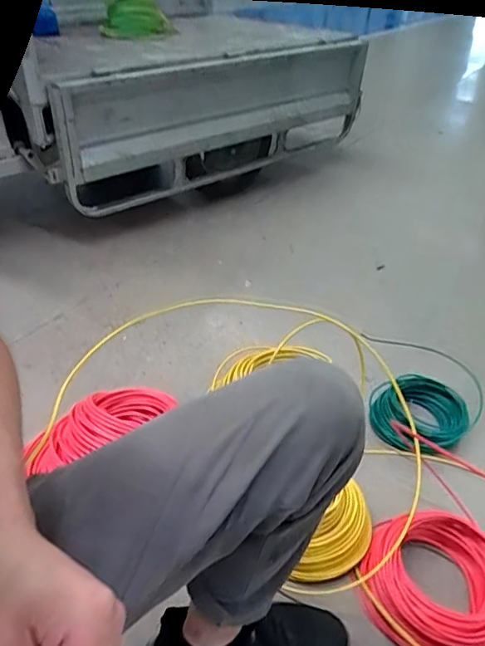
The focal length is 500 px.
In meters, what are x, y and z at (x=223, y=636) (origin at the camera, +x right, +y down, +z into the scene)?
(-0.021, 0.360, 0.577)

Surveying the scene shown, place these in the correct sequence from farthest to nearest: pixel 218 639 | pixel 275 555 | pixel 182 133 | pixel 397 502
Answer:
pixel 182 133 → pixel 397 502 → pixel 218 639 → pixel 275 555

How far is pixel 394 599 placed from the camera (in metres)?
0.73

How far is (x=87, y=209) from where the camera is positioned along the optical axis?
1.42 m

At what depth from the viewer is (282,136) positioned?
1731mm

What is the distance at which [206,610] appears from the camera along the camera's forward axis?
1.837 ft

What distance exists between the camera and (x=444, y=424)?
3.254 feet

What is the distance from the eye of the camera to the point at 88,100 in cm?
129.5

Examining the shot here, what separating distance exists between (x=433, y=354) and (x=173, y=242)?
0.84 m

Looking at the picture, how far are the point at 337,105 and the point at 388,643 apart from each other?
1586mm

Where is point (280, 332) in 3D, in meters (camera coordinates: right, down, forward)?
(0.086, 0.022, 1.148)

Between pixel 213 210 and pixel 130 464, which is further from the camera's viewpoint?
pixel 213 210

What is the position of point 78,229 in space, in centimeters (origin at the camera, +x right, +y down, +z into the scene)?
(-47.9, -27.3, 147.0)

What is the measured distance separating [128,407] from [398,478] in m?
0.53

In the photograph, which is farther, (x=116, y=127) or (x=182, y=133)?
(x=182, y=133)

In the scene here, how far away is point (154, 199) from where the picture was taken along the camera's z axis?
1636mm

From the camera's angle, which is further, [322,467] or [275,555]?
[275,555]

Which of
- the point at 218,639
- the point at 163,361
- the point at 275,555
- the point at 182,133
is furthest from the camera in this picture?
the point at 182,133

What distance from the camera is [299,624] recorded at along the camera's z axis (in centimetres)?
69.2

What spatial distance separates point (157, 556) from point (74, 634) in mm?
189

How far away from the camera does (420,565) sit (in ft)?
2.67

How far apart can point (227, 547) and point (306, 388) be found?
0.16 metres

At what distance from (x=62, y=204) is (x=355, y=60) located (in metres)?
1.02
